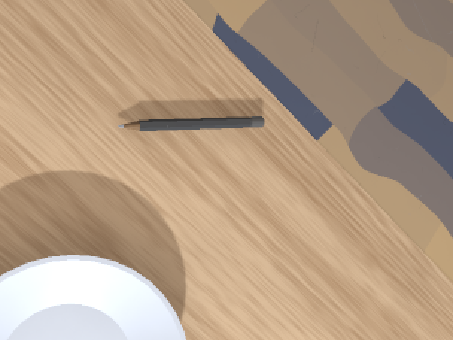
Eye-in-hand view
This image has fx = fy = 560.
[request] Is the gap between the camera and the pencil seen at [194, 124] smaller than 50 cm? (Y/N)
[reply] Y
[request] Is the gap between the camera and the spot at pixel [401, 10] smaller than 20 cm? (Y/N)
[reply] N
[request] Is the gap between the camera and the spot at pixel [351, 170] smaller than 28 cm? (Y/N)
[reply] N
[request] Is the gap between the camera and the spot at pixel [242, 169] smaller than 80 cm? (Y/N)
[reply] Y
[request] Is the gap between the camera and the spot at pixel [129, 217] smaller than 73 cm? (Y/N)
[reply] Y
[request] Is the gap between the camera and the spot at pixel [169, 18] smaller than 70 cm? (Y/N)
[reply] Y
